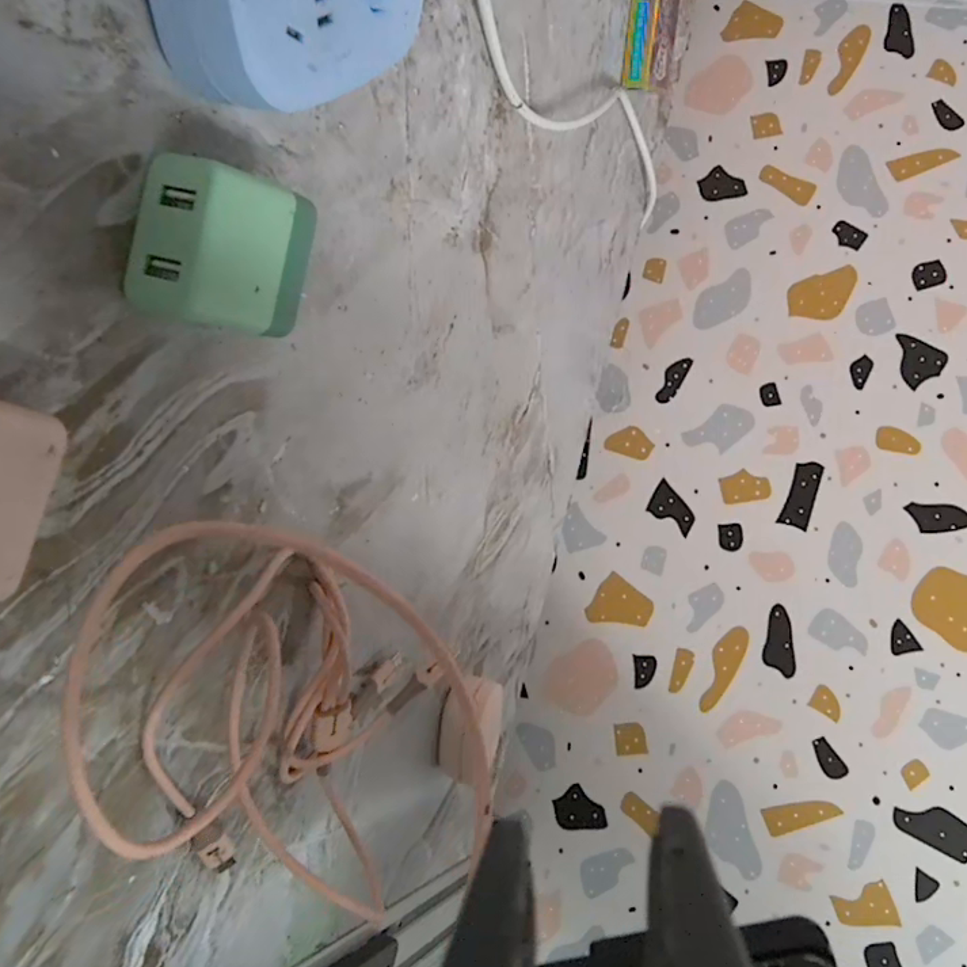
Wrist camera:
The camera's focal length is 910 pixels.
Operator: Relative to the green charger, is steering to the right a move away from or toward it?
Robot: away from
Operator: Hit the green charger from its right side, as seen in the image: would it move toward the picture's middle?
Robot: no
